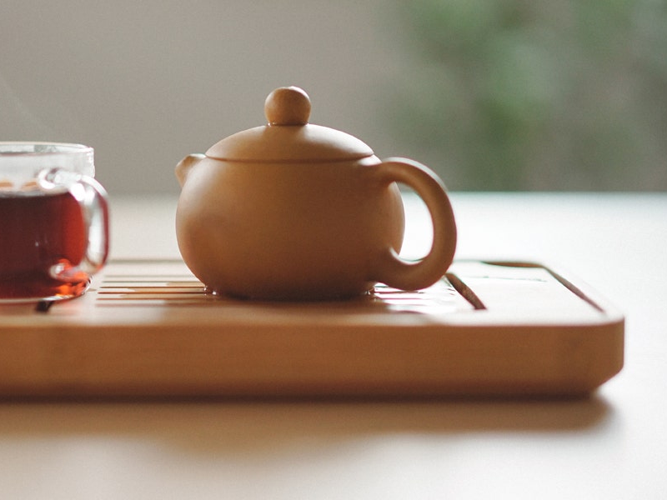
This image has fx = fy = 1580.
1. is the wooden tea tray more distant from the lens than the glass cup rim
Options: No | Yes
No
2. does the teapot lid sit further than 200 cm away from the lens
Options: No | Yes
No
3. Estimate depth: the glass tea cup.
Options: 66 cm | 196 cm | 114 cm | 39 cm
66 cm
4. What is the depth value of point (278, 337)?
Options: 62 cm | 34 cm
62 cm
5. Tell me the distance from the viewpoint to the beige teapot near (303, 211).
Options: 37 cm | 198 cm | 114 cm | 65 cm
65 cm
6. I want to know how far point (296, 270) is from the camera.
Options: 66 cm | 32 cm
66 cm
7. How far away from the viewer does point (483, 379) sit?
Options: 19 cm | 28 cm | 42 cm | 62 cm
62 cm
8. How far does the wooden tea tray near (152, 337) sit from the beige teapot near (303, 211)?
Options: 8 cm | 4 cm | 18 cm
8 cm
